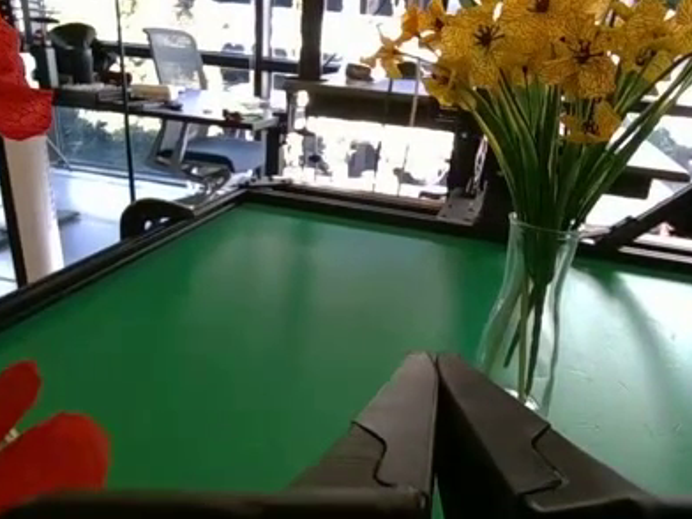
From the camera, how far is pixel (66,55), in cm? 256.2
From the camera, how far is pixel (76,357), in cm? 45.9
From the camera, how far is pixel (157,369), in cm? 45.0
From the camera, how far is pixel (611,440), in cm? 40.3
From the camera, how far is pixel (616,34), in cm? 22.8
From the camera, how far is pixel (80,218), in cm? 353.5
